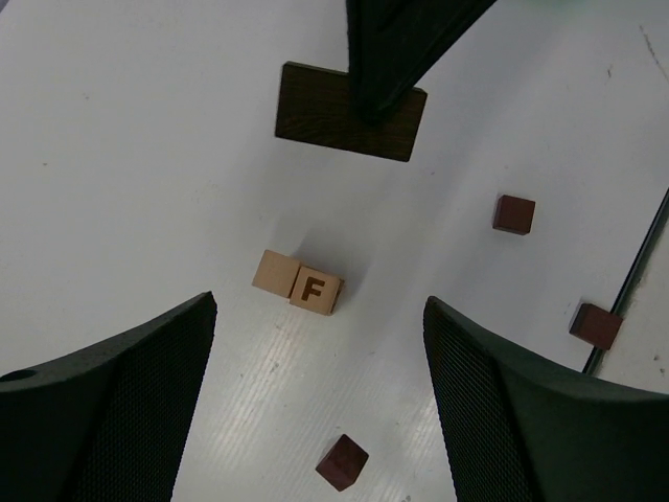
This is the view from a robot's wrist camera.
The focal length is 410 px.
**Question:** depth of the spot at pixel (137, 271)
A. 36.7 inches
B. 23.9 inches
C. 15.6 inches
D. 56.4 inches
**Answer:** C

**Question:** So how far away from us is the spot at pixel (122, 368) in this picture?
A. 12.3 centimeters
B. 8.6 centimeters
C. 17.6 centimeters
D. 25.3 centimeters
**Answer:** B

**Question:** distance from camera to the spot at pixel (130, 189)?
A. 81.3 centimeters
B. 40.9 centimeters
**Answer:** B

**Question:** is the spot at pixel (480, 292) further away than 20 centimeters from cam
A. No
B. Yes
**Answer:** B

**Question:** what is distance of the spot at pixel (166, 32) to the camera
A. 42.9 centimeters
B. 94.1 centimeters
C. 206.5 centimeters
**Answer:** A

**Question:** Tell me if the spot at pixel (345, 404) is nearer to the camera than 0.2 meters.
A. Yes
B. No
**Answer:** B

